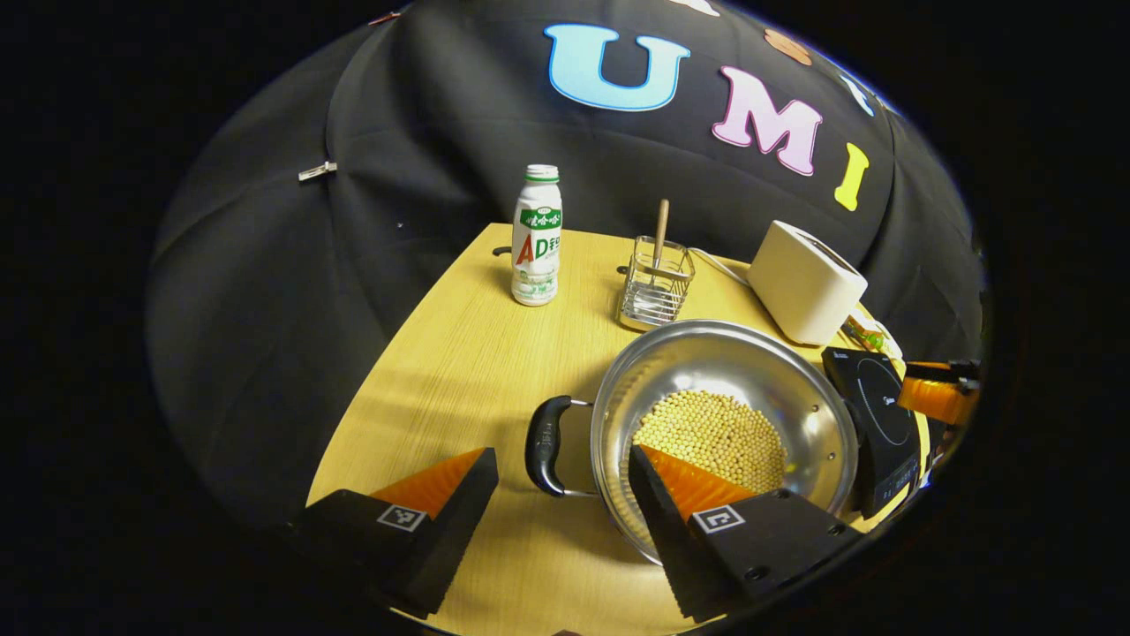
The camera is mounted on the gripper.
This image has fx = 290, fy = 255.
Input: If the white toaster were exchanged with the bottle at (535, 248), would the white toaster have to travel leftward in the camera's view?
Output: yes
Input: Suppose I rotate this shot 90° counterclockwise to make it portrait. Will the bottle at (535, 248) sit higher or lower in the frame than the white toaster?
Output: lower
